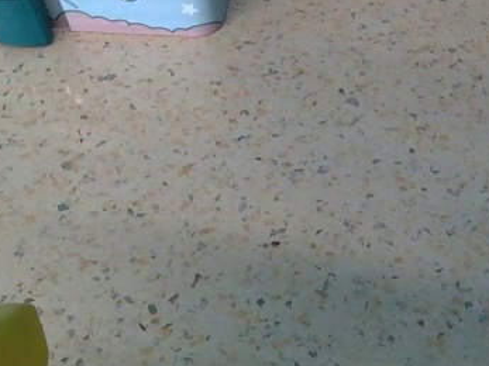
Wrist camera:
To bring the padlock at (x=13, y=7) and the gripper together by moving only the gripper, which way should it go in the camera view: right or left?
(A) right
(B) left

(B) left

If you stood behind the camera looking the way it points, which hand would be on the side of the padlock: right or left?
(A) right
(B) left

(B) left

